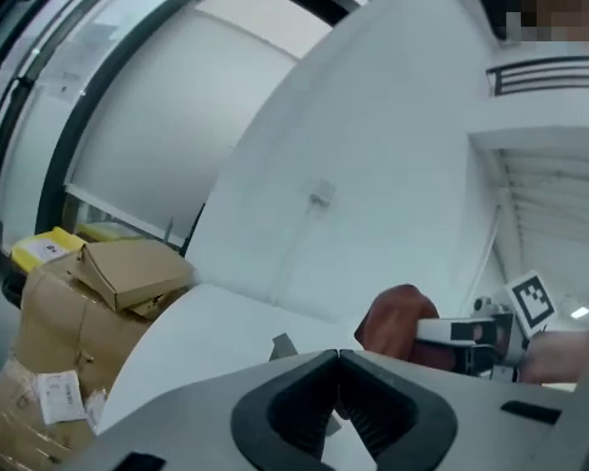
Operator: Estimate how far from the lens the point at (453,347) is. Report lengths in cm.
Robot: approximately 12.9 centimeters
Operator: I wonder if the point at (464,244) is further away from the camera than the cloth at (393,323). Return a boolean.
Robot: true
Operator: how far is the cloth at (393,323) from the point at (362,289) in real life
Report lengths in cm.
Robot: approximately 72.5 centimeters
Operator: With the point at (284,175) as zero, what's the depth of the point at (425,213)? Report lengths in cm.
Robot: approximately 24.5 centimeters
